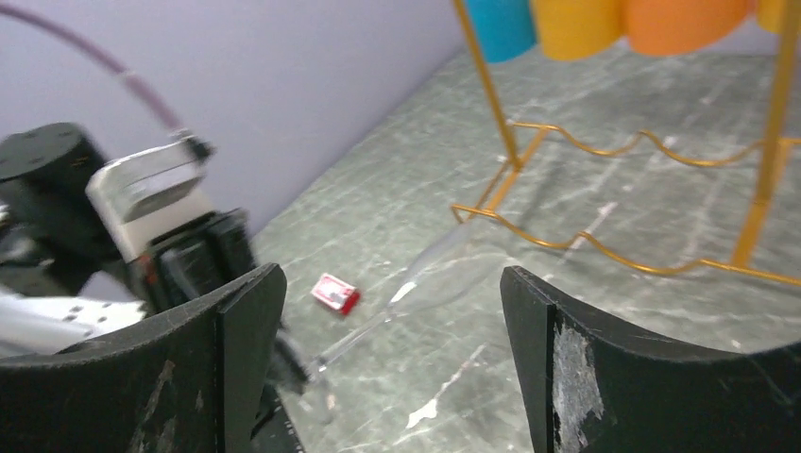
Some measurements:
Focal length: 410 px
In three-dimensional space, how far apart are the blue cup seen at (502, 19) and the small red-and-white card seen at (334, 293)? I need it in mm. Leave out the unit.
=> 376
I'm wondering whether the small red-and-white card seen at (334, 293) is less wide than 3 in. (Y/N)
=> Y.
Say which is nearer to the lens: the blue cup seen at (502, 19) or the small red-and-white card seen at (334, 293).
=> blue cup
